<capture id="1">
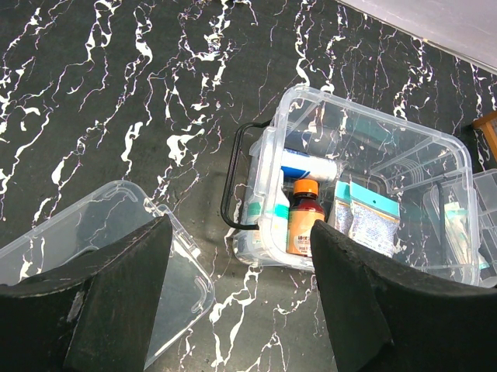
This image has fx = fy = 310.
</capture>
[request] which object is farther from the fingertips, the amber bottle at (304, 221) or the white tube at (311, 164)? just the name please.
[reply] the white tube
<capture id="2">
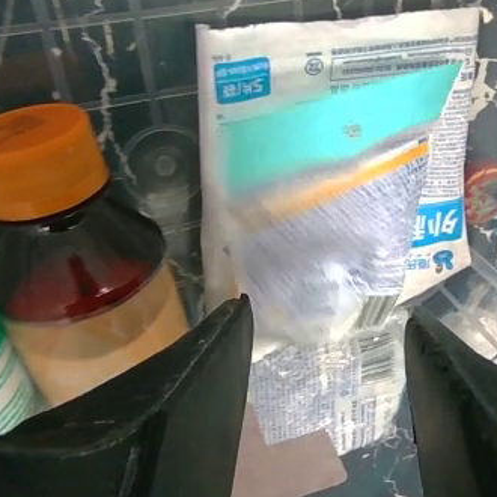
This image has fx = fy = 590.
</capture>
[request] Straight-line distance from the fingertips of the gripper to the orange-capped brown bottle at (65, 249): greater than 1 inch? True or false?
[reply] true
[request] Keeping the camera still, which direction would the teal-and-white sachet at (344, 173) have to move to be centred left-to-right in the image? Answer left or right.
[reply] left
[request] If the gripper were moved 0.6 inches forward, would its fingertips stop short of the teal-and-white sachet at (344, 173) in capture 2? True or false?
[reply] true
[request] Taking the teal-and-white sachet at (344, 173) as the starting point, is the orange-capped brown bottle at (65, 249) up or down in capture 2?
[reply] down
